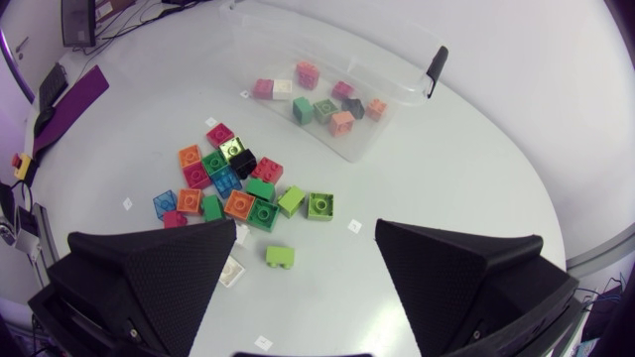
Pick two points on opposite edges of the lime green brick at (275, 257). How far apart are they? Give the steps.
Actual size ≈ 3.2 cm
Edge pixels: (265, 256), (294, 259)
Size in pixels = √((294 - 265)² + (259 - 256)²) = 29 px
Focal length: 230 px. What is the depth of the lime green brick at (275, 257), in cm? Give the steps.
Depth = focal length × actual size / size in pixels = 230 × 3.2 / 29 = 25.4 cm
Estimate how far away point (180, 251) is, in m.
0.062
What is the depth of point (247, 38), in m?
0.254
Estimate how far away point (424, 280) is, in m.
0.068
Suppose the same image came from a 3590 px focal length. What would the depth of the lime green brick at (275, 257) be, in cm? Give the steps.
Depth = focal length × actual size / size in pixels = 3590 × 3.2 / 29 = 396.1 cm
